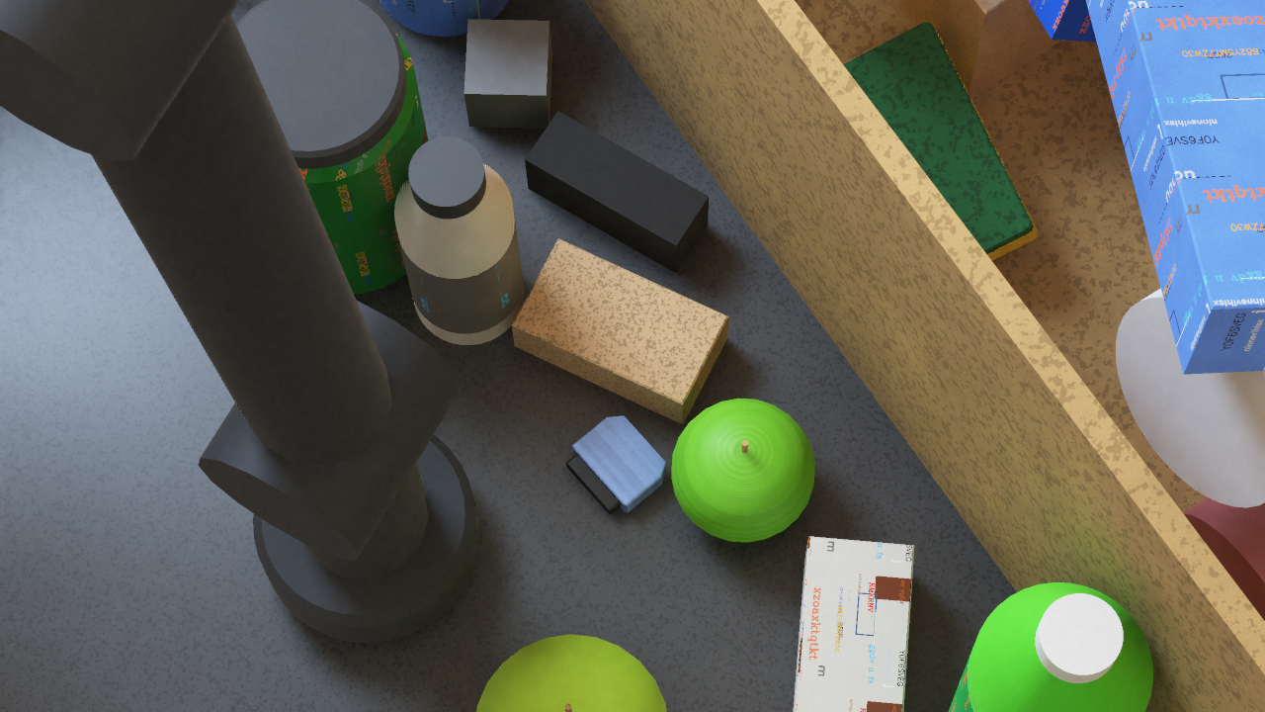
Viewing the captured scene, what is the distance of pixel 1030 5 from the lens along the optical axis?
4.241 ft

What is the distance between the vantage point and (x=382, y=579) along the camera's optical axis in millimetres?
1251

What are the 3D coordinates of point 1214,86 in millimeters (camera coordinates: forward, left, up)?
(1108, -212, 98)

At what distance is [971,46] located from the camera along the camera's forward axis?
130.5 cm

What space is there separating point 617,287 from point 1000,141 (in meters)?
0.188

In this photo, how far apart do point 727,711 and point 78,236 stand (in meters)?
0.355

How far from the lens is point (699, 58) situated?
4.109 feet

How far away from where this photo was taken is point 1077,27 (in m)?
1.239

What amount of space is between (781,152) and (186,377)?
0.938 feet

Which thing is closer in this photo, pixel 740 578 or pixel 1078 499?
pixel 1078 499

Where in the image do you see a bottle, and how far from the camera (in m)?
(459,243), 1.221 m

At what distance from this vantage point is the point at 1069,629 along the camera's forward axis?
42.82 inches

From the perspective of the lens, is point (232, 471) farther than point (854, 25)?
No

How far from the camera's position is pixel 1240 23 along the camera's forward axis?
3.697 feet

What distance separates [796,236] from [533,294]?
0.380ft

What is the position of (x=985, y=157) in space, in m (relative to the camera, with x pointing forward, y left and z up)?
(1.296, -0.151, 0.084)

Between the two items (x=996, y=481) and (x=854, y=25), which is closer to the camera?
(x=996, y=481)

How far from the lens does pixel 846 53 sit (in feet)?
4.466
